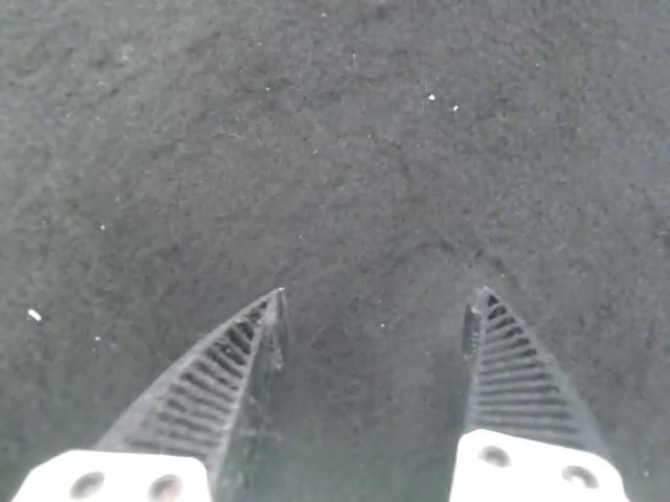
Prompt: Tell which is farther away: point x=648, y=287 or point x=484, y=356.
Response: point x=648, y=287

Prompt: How far into the scene is point x=649, y=357, counting from the camera? I need it in centimeters.
Response: 15.2

Prompt: What's the distance from my viewpoint to point x=467, y=131? I need it in centimeters.
Response: 15.6

Prompt: Depth of point x=447, y=240 from the viewer? I need it in centimeters.
Response: 15.1

